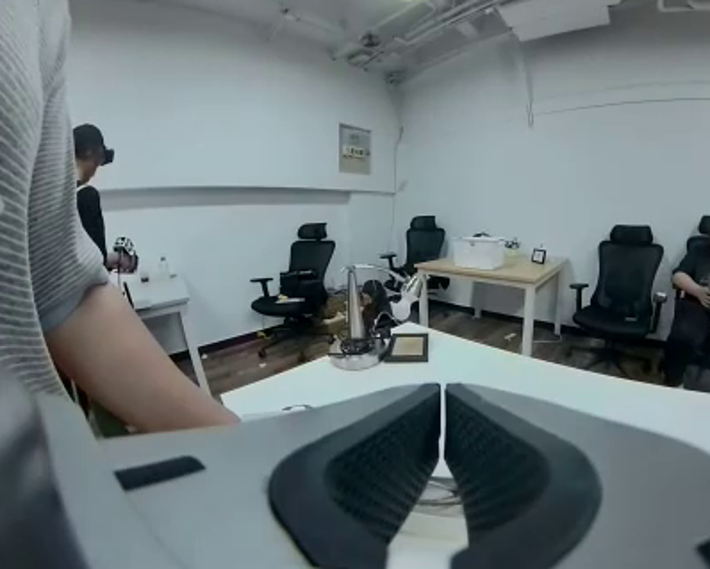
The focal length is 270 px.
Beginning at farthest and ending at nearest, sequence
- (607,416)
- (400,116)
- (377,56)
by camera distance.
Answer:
(400,116), (377,56), (607,416)

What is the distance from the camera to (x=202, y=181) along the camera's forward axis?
229.3cm

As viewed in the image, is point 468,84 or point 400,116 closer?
point 468,84

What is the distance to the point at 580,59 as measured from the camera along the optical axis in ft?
4.476

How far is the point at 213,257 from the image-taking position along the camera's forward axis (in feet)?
8.317

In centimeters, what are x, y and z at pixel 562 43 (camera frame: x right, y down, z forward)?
(178.1, -229.2, 143.5)

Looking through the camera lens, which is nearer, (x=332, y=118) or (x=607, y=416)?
(x=607, y=416)

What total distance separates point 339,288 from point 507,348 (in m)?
2.017

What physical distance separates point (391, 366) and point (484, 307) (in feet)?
8.243

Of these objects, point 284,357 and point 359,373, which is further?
point 284,357

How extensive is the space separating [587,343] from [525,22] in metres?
2.927

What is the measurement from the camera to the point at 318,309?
2.651 metres

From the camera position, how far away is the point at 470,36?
210.8 centimetres

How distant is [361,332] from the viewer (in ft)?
2.392

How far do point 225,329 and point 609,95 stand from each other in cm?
415.8

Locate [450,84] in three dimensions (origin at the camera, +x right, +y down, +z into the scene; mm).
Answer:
(989, -2359, 2537)

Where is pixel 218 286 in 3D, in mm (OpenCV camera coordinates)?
(-1299, 32, 2608)

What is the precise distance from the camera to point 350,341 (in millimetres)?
740

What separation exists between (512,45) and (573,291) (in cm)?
265.3

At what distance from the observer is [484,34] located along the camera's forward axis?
1992 mm

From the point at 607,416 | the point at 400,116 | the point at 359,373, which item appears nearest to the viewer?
the point at 607,416

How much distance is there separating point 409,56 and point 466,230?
2.434m

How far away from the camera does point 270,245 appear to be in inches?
111.05
